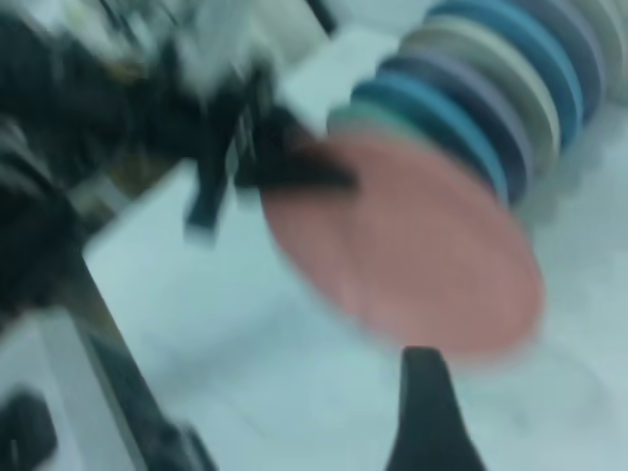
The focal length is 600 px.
<question>The spot at [524, 394] nearer to the lens than the spot at [543, 183]?</question>
<answer>Yes.</answer>
<question>nearer the camera? the spot at [128, 296] or the spot at [98, 418]</question>
<answer>The spot at [98, 418], it seems.</answer>
<question>What is the depth value of the spot at [361, 75]? Use millimetres.</question>
<answer>Maybe 896 millimeters.</answer>
<question>Which one is more in the foreground, the spot at [157, 341] or the spot at [544, 153]?</question>
<answer>The spot at [544, 153] is closer to the camera.</answer>
<question>Measure how far the spot at [544, 153] and the spot at [128, 296] are from each other. Use millimetres.</question>
<answer>I'd say 588 millimeters.</answer>
